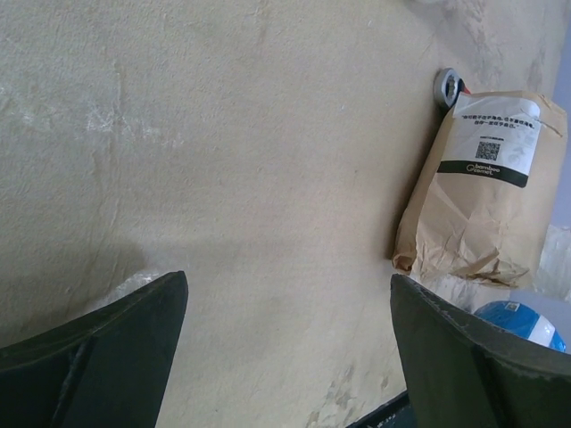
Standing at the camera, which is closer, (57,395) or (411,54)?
(57,395)

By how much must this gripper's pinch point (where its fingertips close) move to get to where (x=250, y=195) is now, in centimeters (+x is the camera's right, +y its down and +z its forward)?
(-1.8, -3.4, 4.6)

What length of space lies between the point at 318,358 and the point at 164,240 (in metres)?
0.153

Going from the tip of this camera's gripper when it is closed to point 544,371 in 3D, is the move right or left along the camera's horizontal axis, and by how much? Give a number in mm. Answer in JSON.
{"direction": "right", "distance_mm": 39}

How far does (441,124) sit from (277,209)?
0.207 m

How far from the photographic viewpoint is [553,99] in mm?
697

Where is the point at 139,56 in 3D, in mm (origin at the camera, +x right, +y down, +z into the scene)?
(-53, -58, 144)

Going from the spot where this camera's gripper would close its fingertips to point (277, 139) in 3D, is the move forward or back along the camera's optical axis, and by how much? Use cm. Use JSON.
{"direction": "forward", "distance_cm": 5.2}

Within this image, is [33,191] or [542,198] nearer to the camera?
[33,191]

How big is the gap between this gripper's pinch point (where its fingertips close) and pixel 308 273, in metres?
0.093

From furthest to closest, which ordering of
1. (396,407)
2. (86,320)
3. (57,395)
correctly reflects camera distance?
(396,407), (86,320), (57,395)

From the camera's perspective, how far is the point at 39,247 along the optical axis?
13.3 centimetres

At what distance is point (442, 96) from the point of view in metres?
0.312

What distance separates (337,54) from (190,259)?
0.467ft

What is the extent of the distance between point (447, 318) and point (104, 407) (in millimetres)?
83

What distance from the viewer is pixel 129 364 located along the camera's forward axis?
0.100 meters

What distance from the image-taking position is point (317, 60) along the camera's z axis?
0.210 metres

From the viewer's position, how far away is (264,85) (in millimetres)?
188

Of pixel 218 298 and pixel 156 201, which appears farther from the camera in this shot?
pixel 218 298

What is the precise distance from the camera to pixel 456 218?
10.45 inches

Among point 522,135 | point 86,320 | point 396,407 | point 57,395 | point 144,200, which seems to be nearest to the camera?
point 57,395

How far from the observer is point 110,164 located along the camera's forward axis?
0.144 m

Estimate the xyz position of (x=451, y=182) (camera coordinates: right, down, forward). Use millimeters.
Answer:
(122, -23, 276)

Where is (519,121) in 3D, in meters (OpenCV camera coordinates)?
(0.170, -0.067, 0.268)

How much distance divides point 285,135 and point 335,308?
5.13 inches

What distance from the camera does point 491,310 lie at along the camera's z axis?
461mm

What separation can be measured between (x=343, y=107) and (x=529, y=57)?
42.8 centimetres
